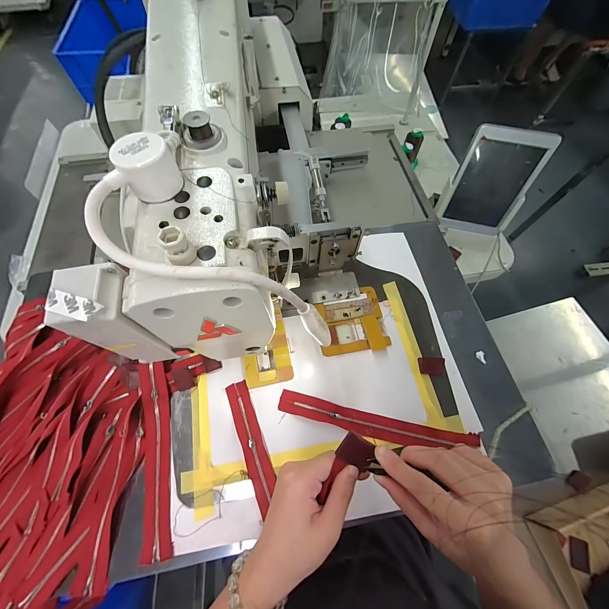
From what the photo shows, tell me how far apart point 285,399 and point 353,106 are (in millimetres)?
989

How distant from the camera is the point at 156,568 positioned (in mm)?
312

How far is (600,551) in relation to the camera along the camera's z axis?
0.544m

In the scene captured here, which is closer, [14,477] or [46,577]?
[46,577]

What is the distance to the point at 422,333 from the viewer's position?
441mm

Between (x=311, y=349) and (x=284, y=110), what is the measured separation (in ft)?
1.815

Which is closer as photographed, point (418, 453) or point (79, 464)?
point (418, 453)

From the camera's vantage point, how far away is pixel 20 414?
1.241 ft

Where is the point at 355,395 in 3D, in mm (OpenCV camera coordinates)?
(78, 138, 403)

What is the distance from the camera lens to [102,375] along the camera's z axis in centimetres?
40.0

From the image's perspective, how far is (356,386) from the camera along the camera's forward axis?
409 millimetres

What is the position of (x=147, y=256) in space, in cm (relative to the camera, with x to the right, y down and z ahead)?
(-11.4, -3.5, 19.4)

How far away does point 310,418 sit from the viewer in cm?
38.4

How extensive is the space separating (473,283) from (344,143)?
46.4 cm

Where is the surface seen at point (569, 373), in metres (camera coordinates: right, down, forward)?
(0.704, 0.183, 0.705)

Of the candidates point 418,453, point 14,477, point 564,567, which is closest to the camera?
point 418,453

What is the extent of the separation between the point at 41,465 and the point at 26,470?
1.8 centimetres

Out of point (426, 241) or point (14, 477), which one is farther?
point (426, 241)

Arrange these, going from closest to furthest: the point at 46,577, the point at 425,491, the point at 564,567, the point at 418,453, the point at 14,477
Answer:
1. the point at 425,491
2. the point at 418,453
3. the point at 46,577
4. the point at 14,477
5. the point at 564,567

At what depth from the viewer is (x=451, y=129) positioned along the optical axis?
224.6 cm

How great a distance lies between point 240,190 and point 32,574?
496 millimetres

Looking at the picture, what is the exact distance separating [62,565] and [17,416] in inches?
8.02

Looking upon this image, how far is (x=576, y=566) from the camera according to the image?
21.13 inches
